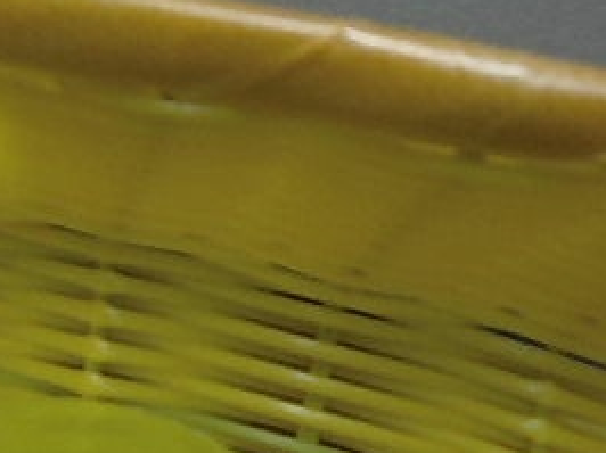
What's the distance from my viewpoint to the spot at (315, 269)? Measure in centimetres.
From where the picture was taken, the spot at (315, 269) is about 16.8 cm away.
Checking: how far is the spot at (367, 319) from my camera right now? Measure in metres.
The z-distance from the camera to the spot at (367, 319) is 0.175 m.
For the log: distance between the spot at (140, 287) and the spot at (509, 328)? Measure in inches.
The distance separating the spot at (140, 287) and the spot at (509, 328) is roughly 2.4 in.
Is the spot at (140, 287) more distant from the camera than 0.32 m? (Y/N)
N
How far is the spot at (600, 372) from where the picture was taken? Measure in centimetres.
Looking through the camera, the spot at (600, 372) is about 17.5 cm away.
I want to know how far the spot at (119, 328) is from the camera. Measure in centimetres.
From the viewpoint of this photo, the spot at (119, 328) is 17.4 cm away.
